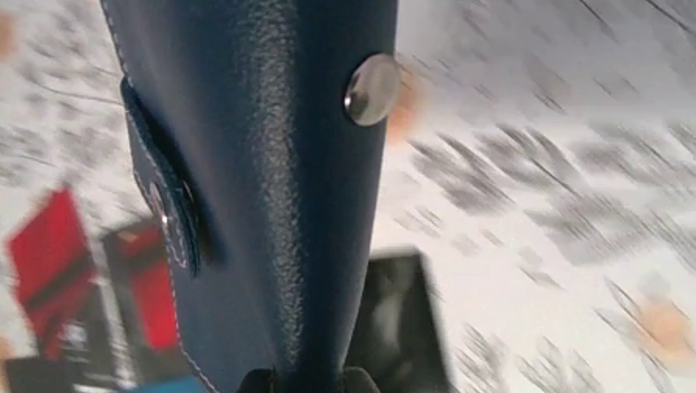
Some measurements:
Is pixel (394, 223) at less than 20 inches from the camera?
yes

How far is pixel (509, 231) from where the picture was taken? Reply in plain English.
It's 7.8 inches away.

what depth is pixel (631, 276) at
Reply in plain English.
Roughly 7.1 inches from the viewpoint.

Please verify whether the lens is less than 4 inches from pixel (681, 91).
no

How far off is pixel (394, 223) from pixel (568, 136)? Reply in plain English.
About 2.5 inches.

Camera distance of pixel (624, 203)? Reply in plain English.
Its depth is about 7.0 inches.

